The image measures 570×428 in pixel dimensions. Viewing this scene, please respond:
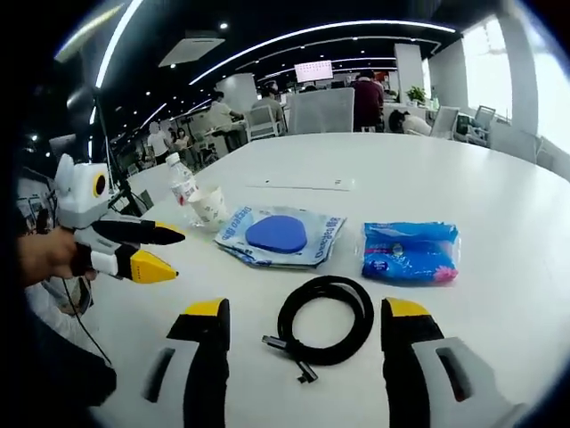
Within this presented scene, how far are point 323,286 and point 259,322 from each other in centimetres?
9.5

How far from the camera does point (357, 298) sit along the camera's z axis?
0.693ft

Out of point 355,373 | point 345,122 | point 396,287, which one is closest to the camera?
point 355,373

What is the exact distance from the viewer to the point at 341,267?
0.840 ft

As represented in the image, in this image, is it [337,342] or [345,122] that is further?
[345,122]

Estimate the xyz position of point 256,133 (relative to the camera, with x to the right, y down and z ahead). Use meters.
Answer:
(-0.812, -1.550, 3.110)

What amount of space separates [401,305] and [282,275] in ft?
0.651

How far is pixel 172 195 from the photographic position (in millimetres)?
658

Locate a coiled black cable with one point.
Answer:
(325, 318)

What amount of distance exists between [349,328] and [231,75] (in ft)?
20.754

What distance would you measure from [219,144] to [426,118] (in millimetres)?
4339

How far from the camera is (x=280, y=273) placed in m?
0.268

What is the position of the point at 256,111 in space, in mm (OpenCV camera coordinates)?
(-791, -1888, 2889)

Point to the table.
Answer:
[500,205]

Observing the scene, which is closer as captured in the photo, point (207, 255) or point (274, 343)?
point (274, 343)

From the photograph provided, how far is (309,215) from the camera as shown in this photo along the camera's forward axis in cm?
34.3

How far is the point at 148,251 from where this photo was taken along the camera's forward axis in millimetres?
374

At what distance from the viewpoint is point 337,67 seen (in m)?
4.124

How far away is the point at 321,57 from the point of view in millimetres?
4064
